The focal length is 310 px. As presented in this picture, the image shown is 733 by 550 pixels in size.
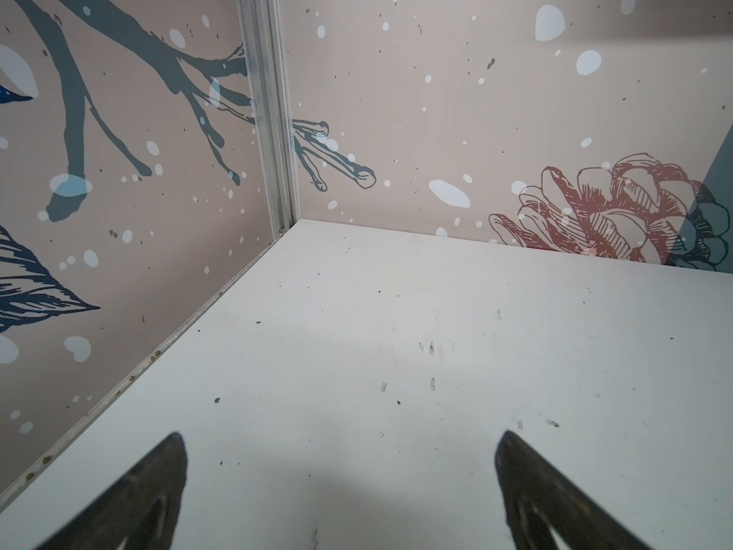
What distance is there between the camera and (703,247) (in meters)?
0.428

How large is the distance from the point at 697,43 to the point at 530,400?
389mm

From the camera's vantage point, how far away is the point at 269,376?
0.846ft

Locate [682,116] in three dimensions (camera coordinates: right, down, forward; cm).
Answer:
(35.0, -16.6, 37.6)

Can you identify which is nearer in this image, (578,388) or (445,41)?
(578,388)

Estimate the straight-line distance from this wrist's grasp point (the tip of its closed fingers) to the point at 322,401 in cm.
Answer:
15.6

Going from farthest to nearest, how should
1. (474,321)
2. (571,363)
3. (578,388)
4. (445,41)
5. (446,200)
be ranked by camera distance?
(446,200)
(445,41)
(474,321)
(571,363)
(578,388)

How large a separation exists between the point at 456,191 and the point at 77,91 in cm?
44.0

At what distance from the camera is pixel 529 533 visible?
85 millimetres

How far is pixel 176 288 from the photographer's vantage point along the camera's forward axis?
353 mm

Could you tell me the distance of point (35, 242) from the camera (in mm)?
216

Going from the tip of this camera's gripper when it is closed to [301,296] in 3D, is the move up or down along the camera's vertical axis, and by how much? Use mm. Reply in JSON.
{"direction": "up", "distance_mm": 26}

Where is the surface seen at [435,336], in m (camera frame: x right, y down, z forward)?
(0.064, 0.054, 0.303)

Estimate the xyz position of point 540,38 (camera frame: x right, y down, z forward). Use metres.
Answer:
(0.197, -0.253, 0.368)

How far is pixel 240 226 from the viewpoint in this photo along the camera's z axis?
0.452 metres

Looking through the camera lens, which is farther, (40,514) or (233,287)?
(233,287)

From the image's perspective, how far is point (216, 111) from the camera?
0.373 meters

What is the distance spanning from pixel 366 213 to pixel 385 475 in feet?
1.260

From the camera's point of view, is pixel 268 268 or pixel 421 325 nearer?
pixel 421 325

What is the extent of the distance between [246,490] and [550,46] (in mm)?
501

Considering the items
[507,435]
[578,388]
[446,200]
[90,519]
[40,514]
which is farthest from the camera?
[446,200]

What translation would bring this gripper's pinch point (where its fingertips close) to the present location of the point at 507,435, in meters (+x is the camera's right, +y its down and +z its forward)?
(0.050, -0.005, 0.001)

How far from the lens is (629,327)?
321mm

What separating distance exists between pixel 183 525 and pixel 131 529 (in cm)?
14.4

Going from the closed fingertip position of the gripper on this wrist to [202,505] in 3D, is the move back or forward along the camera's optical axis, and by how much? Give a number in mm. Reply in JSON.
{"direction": "forward", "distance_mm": 88}

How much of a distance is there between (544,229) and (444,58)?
257 mm

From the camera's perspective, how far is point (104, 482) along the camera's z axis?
0.188 meters
